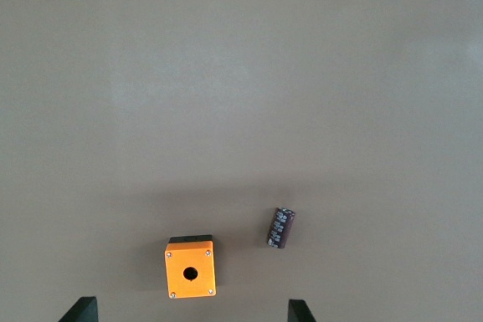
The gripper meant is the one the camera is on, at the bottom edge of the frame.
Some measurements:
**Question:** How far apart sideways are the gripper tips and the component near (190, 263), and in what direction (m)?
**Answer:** Close to 0.026 m to the left.

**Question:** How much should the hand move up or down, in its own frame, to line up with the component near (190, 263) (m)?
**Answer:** Move the gripper 0.089 m down.

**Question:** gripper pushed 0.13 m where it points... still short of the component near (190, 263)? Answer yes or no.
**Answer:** yes

